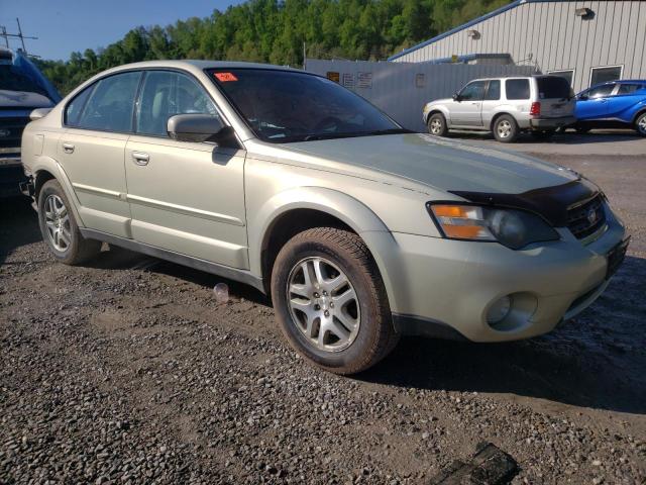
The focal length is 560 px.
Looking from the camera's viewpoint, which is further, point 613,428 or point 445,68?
point 445,68

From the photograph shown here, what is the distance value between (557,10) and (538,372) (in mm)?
23015

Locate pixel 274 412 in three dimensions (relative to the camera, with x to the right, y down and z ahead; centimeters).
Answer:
(-23, 81, 265)

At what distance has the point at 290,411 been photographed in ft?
8.72

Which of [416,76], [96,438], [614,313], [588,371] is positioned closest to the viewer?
[96,438]

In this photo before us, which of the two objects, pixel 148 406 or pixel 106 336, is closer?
pixel 148 406

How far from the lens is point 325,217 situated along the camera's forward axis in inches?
119

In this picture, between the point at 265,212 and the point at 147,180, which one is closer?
the point at 265,212

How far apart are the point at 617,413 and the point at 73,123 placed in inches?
174

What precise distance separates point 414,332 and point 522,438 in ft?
2.12

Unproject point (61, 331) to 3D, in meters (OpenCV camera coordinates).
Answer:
(-1.70, 0.58, 3.60)

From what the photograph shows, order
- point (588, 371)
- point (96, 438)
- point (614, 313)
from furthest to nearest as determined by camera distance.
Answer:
point (614, 313) → point (588, 371) → point (96, 438)

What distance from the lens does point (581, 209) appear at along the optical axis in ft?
9.46

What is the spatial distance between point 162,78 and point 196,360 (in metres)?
2.05

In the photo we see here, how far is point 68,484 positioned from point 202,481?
20.4 inches

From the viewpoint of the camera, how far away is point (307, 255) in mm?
2984

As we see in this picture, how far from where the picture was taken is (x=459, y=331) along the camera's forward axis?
8.48ft

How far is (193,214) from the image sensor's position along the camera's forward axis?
355 centimetres

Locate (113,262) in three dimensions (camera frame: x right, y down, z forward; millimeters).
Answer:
(-1909, 179, 5066)

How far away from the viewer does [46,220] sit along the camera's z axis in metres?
5.02

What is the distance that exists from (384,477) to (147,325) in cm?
207

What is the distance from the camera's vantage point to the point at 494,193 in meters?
2.62

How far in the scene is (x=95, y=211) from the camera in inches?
171
